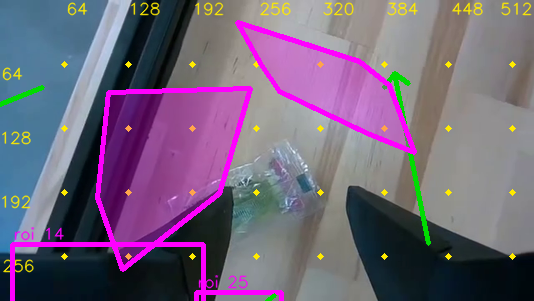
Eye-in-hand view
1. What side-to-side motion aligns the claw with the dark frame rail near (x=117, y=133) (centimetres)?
left 8.0
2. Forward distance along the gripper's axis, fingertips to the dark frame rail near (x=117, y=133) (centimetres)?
2.2
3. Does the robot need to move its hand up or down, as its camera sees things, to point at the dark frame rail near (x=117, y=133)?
up
